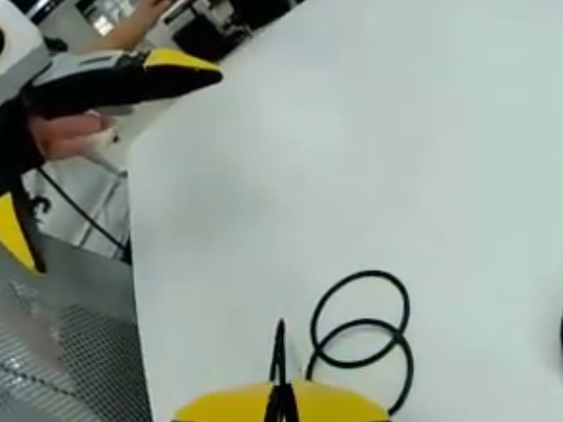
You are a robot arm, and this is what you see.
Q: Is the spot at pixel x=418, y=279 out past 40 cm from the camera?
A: no
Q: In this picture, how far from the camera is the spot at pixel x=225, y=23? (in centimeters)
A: 372.0
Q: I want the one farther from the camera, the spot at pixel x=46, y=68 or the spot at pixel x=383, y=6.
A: spot at pixel x=383, y=6
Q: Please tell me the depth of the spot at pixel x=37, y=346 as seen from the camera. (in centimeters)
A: 19.4
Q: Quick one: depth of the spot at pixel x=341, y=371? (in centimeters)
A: 14.6
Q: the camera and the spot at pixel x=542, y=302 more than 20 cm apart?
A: no
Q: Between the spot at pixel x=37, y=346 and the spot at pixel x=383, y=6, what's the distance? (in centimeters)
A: 41.2
